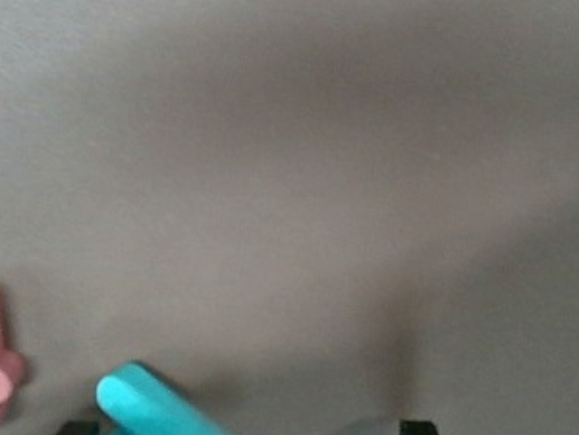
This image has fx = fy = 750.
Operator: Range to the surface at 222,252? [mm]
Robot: 151
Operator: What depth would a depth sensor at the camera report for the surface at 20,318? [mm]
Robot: 154
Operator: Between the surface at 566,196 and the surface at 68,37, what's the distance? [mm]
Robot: 102
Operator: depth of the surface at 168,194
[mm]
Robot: 148
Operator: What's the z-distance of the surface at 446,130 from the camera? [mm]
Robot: 145
